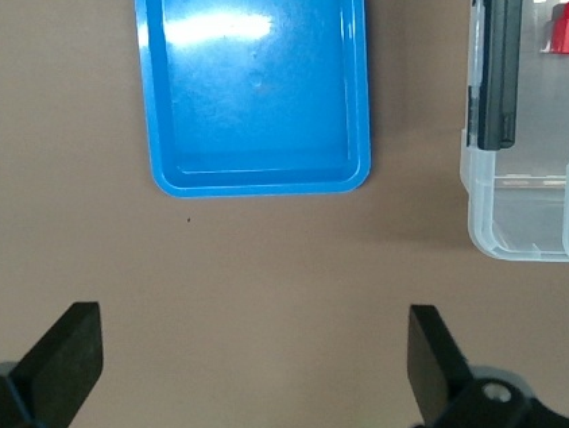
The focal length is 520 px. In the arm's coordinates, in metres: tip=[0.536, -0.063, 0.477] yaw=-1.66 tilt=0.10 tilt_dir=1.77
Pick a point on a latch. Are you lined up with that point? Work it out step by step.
Latch: at (499, 41)
Going straight down, the gripper lands at: (317, 142)
Error right in the image: about 0.162 m
Error up in the image: about 0.107 m
Image right, in the arm's axes = (cos(yaw), sin(yaw)) = (cos(-1.66), sin(-1.66)) = (-0.089, -0.996)
Image up, in the arm's axes = (-sin(yaw), cos(yaw)) = (0.996, -0.089)
Move = error right * image right + error up * image up = 0.162 * (-0.089, -0.996) + 0.107 * (0.996, -0.089) = (0.092, -0.171) m
New position = tip + move = (0.536, -0.063) + (0.092, -0.171) = (0.628, -0.234) m
Length of the move = sqrt(0.092^2 + (-0.171)^2) = 0.194 m
Lined up (within 0.02 m)? 0.194 >= 0.02, so no
